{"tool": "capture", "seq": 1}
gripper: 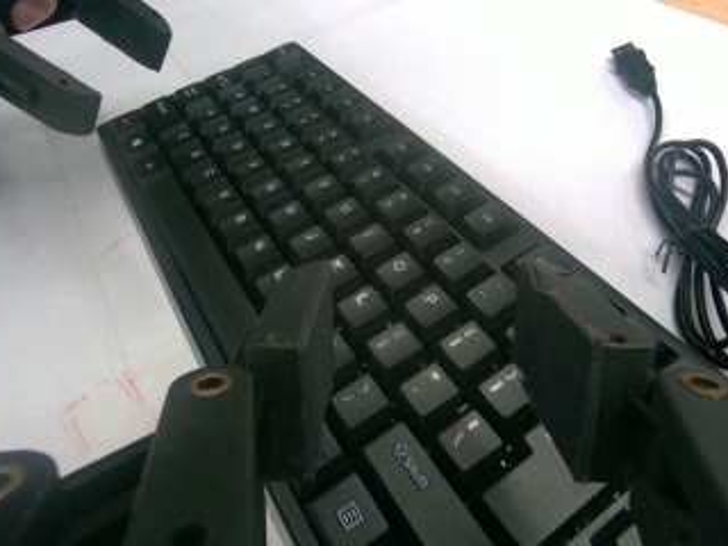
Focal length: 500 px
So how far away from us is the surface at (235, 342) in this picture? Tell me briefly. Approximately 17.1 cm.
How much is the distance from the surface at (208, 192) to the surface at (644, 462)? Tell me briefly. Roughly 19.8 cm.
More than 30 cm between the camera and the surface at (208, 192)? nope
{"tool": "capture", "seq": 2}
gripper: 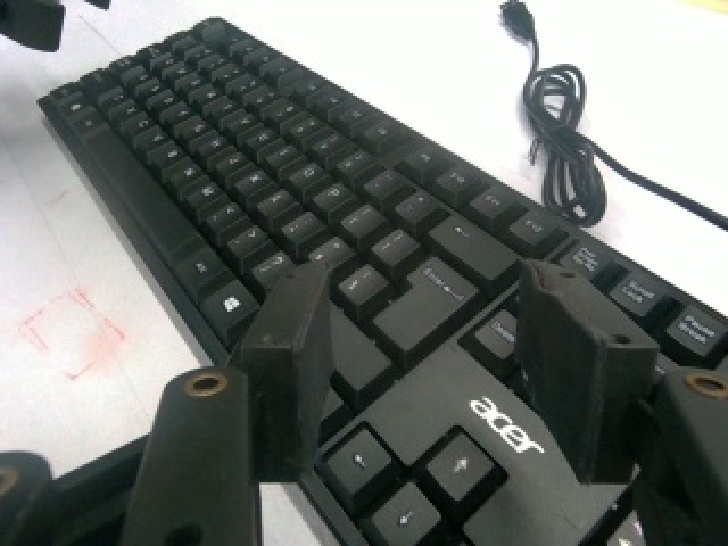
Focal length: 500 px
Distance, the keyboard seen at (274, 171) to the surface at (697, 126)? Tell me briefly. About 20.6 cm apart.
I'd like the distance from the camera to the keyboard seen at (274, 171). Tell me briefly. Approximately 21.8 cm.
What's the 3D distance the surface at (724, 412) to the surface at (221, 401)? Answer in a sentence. That's roughly 6.4 cm.
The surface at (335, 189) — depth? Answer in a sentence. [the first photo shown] It's about 20.9 cm away.
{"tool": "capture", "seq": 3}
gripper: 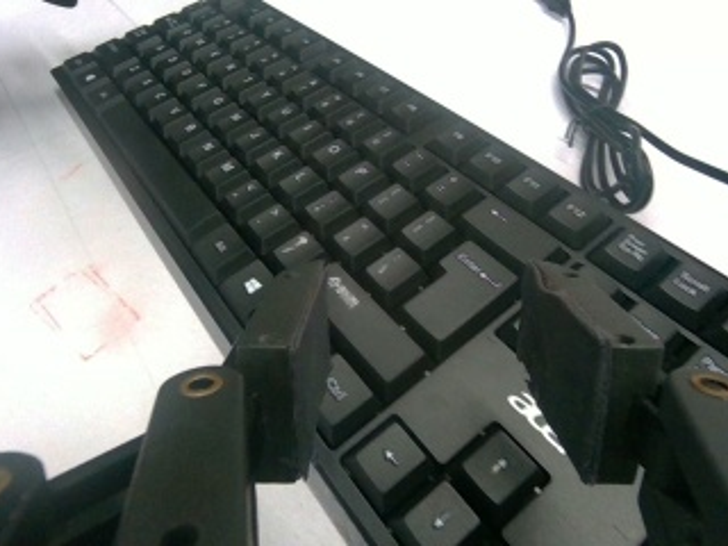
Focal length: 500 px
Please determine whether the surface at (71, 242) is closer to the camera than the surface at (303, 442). nope
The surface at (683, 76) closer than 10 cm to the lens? nope
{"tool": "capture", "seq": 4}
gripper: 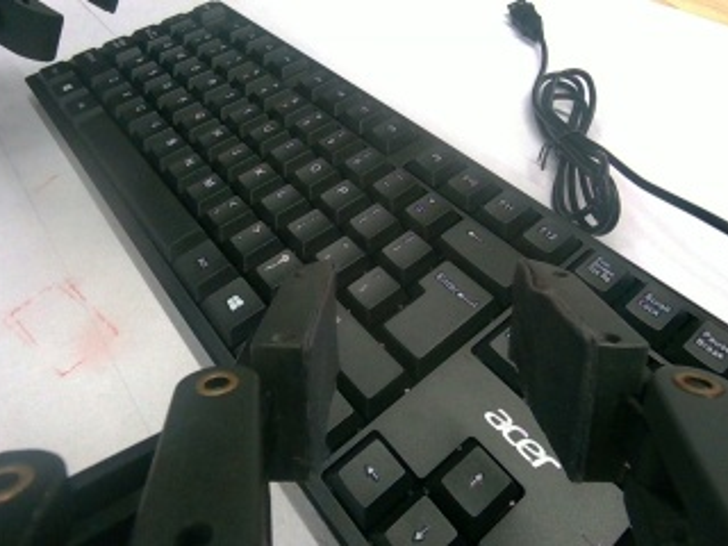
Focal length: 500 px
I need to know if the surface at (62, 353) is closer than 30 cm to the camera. yep
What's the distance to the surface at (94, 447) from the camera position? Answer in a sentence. The surface at (94, 447) sits about 16.0 cm away.
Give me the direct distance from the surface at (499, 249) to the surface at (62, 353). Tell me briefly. Somewhere around 16.2 cm.
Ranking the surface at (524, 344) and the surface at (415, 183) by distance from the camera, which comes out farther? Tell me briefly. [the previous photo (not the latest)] Farther: the surface at (415, 183)
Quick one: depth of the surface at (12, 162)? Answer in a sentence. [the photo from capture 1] I'd estimate 28.8 cm.
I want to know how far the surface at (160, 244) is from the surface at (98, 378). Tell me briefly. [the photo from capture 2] Around 5.5 cm.
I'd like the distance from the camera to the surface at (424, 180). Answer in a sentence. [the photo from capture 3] The surface at (424, 180) sits about 18.5 cm away.
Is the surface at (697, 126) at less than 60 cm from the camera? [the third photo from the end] yep
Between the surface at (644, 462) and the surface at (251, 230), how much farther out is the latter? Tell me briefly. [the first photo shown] 13.4 cm farther.
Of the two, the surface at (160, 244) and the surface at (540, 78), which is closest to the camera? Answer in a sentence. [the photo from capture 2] The surface at (160, 244) is the nearer one.
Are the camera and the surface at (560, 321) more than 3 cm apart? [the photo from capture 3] yep
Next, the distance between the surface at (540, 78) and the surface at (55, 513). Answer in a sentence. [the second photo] My estimate is 28.1 cm.
